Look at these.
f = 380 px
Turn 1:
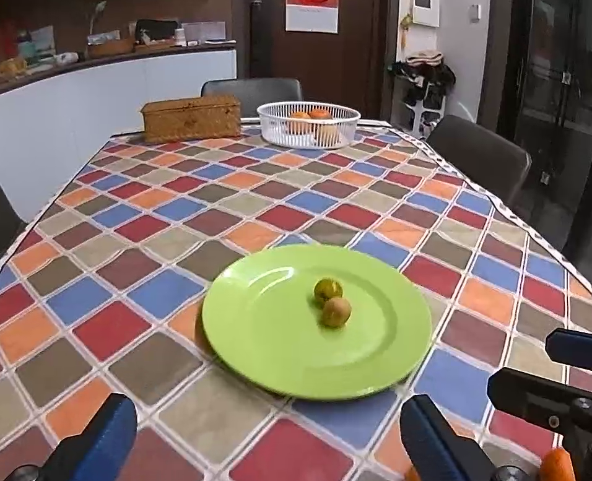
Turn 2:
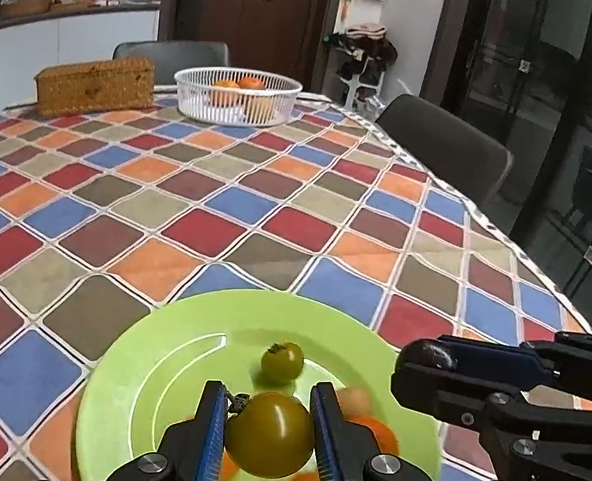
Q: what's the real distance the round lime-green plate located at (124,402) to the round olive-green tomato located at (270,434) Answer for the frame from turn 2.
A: About 14.0 cm apart.
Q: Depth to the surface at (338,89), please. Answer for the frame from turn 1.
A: Roughly 240.4 cm from the viewpoint.
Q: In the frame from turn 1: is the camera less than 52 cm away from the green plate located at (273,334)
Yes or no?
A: yes
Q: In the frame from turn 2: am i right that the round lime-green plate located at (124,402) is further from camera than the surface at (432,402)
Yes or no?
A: yes
